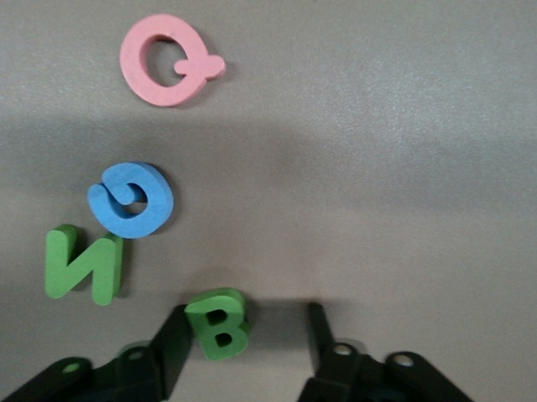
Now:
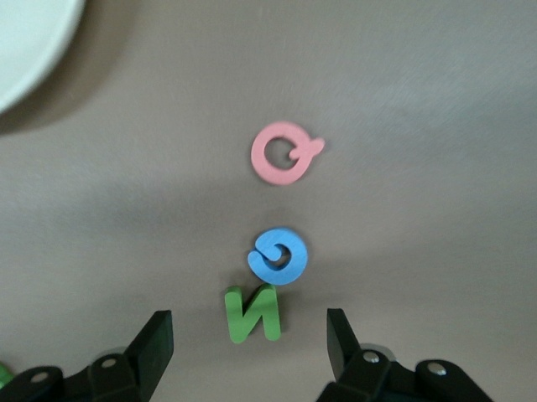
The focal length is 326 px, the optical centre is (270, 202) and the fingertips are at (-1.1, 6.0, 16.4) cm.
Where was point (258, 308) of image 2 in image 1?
[90, 260]
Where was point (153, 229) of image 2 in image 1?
out of view
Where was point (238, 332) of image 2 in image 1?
[57, 285]
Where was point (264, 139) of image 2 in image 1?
[144, 33]
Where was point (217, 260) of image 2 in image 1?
[53, 185]
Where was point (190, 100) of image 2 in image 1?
out of view
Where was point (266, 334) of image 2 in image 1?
[93, 295]
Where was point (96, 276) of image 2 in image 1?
out of view
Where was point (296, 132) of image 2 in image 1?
[189, 38]
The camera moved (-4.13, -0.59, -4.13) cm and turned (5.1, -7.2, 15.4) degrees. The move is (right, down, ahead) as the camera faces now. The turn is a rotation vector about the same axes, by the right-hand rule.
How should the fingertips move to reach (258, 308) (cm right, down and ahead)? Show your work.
Same point in image 1: (90, 260)
Lens distortion: small
Without the rotation = (90, 260) rotated by (-5.1, 7.2, -15.4) degrees = (161, 326)
Parallax in x = 161 - 258 = -97 px
Pixels from centre = 161 - 270 = -109 px
Depth = (focal length · move right - pixels from centre · move ahead) / parallax = (326 · (-4.13) - (-109) · (-4.13)) / (-97) = (-1346.38 - 450.17) / (-97) = -1796.55 / (-97) = 18.5 cm
Right of the camera = (x - centre x) · depth / focal length = (258 - 270) · 18.5 / 326 = -0.7 cm
Down from the camera = (y - centre y) · depth / focal length = (308 - 202) · 18.5 / 326 = 6.0 cm
From the fingertips = (right, down, depth) - fingertips = (-0.7, 6.0, 18.5) - (-1.1, 6.0, 16.4) = (0.4, 0.0, 2.1) cm
Would closing now pinch that exact spot? no
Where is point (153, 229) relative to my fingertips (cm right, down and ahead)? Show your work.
Same point in image 1: out of view, so can't triangulate
Estimated depth ≈ 18.7 cm
Right of the camera = (x - centre x) · depth / focal length = (153 - 270) · 18.7 / 326 = -6.7 cm
Down from the camera = (y - centre y) · depth / focal length = (229 - 202) · 18.7 / 326 = 1.5 cm
From the fingertips = (right, down, depth) - fingertips = (-6.7, 1.5, 18.7) - (-1.1, 6.0, 16.4) = (-5.6, -4.5, 2.3) cm
Would closing now pinch that exact spot? no
